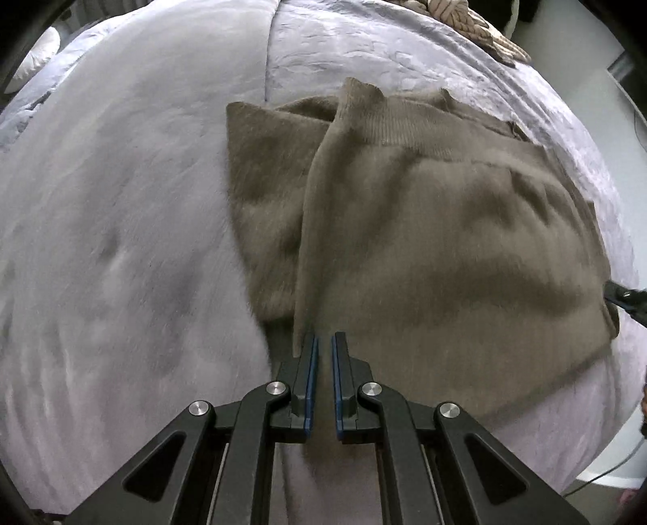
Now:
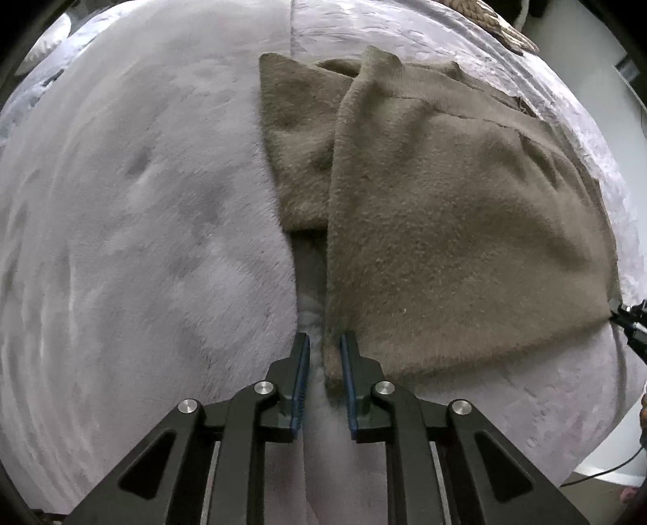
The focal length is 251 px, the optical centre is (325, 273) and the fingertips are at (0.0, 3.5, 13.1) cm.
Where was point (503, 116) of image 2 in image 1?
[494, 151]
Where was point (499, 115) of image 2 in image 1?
[489, 151]
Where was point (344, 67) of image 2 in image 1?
[322, 107]
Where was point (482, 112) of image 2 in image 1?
[470, 151]
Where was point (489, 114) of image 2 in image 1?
[478, 151]
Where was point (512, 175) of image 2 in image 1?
[498, 227]
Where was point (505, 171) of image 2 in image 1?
[490, 225]
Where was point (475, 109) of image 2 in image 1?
[463, 148]
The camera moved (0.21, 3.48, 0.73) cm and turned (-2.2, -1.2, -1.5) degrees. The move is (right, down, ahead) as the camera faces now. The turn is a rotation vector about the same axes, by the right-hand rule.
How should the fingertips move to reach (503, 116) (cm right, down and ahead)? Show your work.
Same point in image 1: (494, 151)
Lens distortion: too large to triangulate
Depth ≈ 16.7 cm
Right of the camera ≈ 18.2 cm
Down from the camera ≈ -16.0 cm
Offset = (right, down, depth) − fingertips = (18.2, -16.0, 16.7) − (0.0, 3.5, 13.1) = (18.2, -19.5, 3.6) cm
Is that point where the fingertips would close? no
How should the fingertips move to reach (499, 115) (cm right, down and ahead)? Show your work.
Same point in image 1: (489, 151)
Lens distortion: too large to triangulate
Depth ≈ 16.6 cm
Right of the camera ≈ 17.5 cm
Down from the camera ≈ -15.9 cm
Offset = (right, down, depth) − fingertips = (17.5, -15.9, 16.6) − (0.0, 3.5, 13.1) = (17.5, -19.4, 3.5) cm
Is that point where the fingertips would close? no
